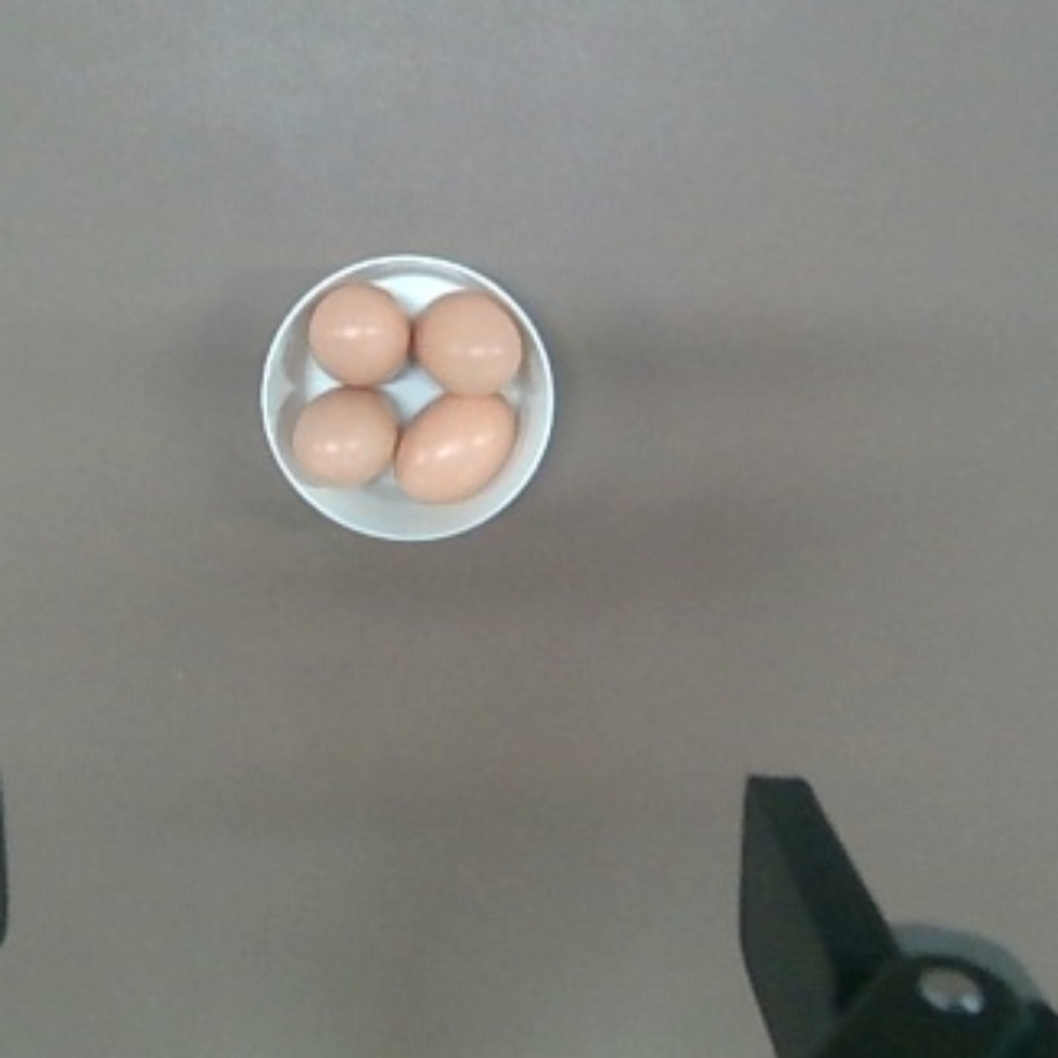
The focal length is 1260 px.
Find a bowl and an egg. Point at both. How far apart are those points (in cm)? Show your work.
Bowl: at (418, 278), depth ~ 53.6 cm
Egg: at (454, 447), depth ~ 49.9 cm
Gap across the image ~ 7.1 cm
Depth gap = 53.6 - 49.9 = 3.7 cm
Total distance = sqrt(gap across the image**2 + depth gap**2) = sqrt(7.1**2 + 3.7**2) = 8.0 cm
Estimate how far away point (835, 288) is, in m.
0.550
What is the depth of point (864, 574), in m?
0.573
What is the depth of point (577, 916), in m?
0.606
